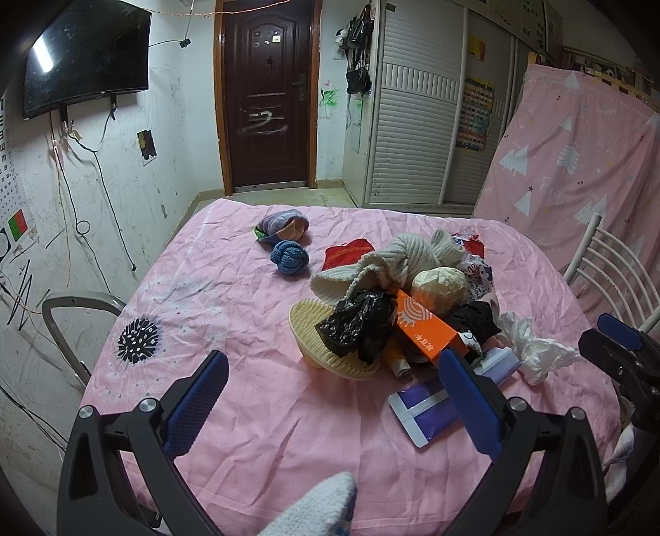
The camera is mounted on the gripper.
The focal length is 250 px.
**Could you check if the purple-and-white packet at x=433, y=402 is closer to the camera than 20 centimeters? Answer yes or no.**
Yes.

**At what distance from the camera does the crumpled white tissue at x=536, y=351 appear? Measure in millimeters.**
155

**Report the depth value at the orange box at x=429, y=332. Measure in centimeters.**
15.6

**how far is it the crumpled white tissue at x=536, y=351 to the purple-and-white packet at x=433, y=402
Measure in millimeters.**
104

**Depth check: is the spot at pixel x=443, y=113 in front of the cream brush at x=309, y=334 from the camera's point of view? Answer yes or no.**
No.

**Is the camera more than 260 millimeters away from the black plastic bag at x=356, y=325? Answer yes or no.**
No.

